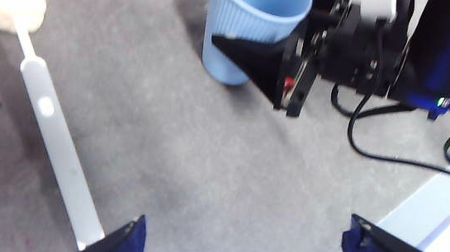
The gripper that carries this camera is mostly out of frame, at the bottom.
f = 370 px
Along where the gripper points, the separation between its tips and the brush seen at [55, 148] is 17 cm.
Measured sideways from the fingers, the position of the brush seen at [55, 148] is 15 cm left.
